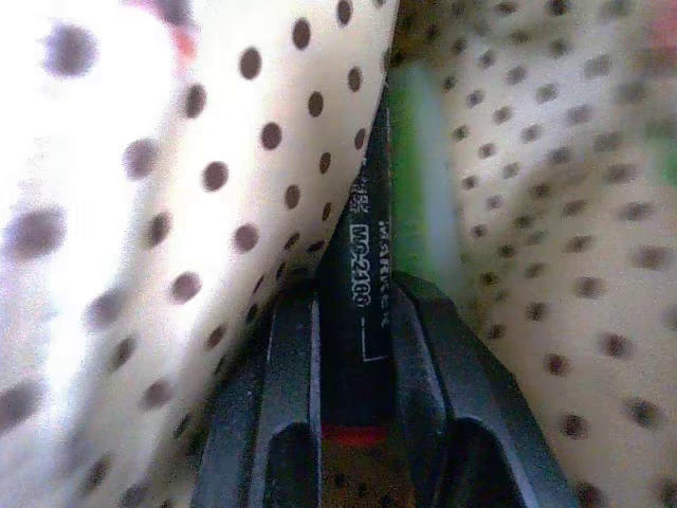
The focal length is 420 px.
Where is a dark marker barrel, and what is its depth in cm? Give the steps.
Position in the image: (353, 274)
Opposite edges: (318, 273), (389, 272)
Apparent size = sqrt((389 - 318)^2 + (273 - 272)^2) = 71 px
Real size: about 1.5 cm
Distance = focal length * real size / apparent size = 420 * 1.5 / 71 = 8.9 cm
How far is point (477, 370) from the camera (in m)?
0.066
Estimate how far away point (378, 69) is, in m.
0.081
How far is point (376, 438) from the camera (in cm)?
9.0
